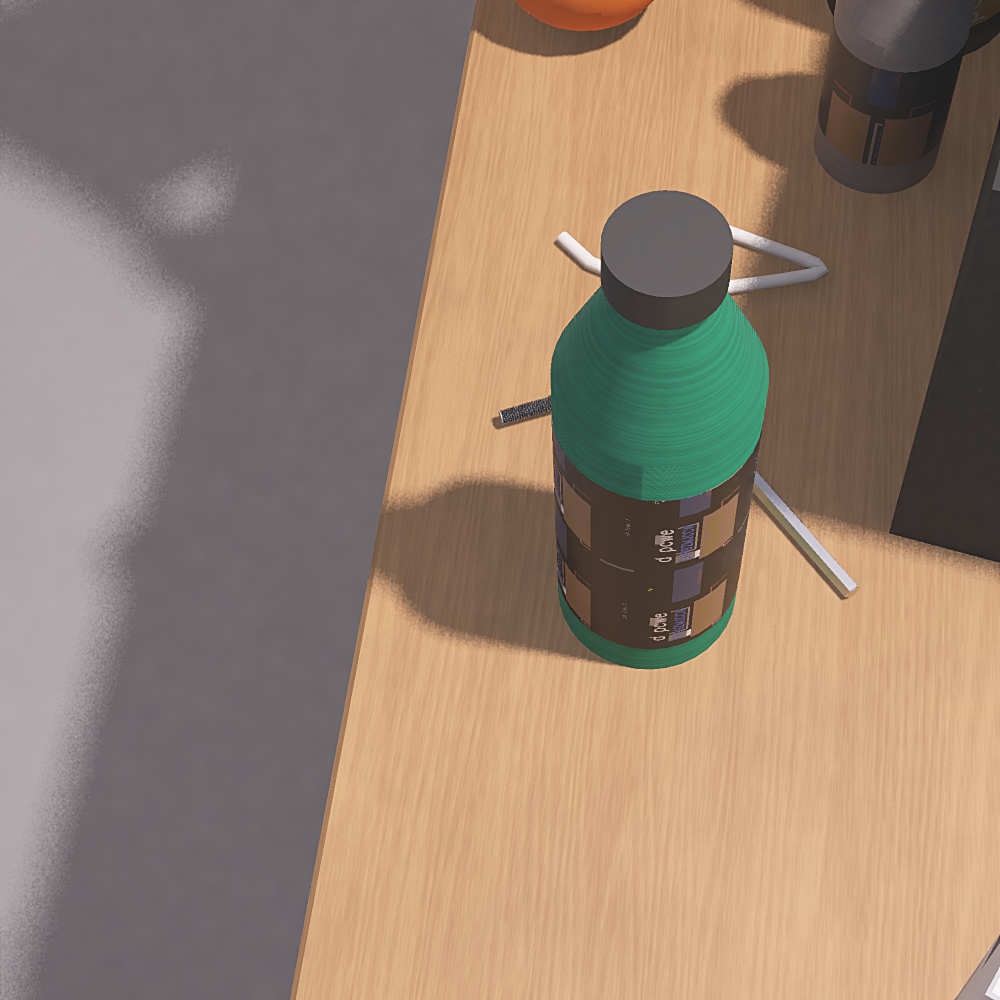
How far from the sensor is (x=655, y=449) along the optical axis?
17.60 inches

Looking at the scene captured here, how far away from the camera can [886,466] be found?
23.14 inches

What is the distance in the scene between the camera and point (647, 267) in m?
0.41

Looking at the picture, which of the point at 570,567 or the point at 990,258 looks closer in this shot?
the point at 990,258

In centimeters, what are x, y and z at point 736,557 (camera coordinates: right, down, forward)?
(6.7, 1.6, 52.1)

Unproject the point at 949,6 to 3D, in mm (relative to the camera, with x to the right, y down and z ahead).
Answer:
(140, -153, 572)

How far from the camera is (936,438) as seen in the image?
0.52m

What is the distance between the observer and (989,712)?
54.6 cm

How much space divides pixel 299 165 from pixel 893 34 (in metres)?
1.12

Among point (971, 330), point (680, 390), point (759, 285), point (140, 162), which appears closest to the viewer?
point (680, 390)

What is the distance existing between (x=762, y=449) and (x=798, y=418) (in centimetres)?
1.7

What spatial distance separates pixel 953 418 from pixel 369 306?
3.576 ft

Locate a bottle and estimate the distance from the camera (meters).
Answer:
(656, 437), 0.445 meters

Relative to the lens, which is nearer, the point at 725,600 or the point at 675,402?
the point at 675,402

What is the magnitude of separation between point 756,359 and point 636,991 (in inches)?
7.16

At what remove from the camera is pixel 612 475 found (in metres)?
0.46

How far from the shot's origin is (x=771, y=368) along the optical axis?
60.8cm

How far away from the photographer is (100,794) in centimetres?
136.3
